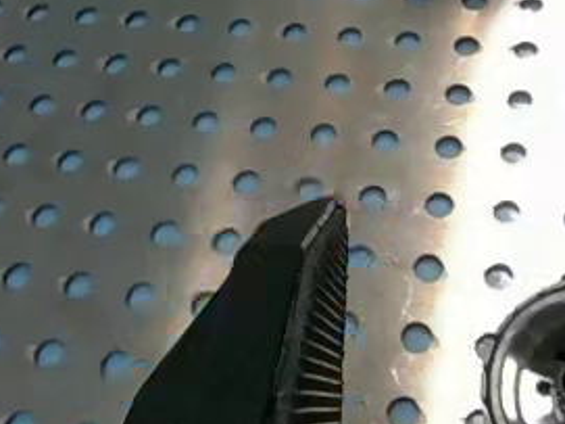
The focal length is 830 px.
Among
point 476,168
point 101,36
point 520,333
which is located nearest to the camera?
point 520,333

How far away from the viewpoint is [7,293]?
0.711ft

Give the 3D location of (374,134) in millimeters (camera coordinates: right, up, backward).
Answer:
(24, 20, -216)

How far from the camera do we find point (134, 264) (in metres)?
0.214

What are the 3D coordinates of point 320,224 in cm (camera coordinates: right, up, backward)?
(0.5, -0.1, -9.7)

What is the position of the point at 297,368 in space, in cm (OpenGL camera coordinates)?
(0.2, -1.4, -7.6)

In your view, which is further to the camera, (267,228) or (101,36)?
(101,36)

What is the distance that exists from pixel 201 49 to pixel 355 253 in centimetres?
8.3

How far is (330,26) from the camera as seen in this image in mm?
237

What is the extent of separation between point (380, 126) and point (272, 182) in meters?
0.032

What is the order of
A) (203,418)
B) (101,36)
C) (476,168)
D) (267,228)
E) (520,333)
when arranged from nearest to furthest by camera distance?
(203,418) < (267,228) < (520,333) < (476,168) < (101,36)

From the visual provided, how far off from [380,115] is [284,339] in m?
0.148

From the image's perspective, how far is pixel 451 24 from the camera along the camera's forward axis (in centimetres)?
22.7

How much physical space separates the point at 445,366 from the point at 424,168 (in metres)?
0.052

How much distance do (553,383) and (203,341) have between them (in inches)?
4.09

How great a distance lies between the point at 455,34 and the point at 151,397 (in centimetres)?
17.5

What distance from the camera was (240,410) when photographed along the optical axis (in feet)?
0.233

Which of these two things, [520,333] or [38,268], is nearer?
[520,333]

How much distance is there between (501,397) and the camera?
0.534 feet

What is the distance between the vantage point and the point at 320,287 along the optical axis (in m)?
0.088

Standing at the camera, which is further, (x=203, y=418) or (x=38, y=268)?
(x=38, y=268)

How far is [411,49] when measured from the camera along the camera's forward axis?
226 mm

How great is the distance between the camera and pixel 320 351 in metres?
0.085
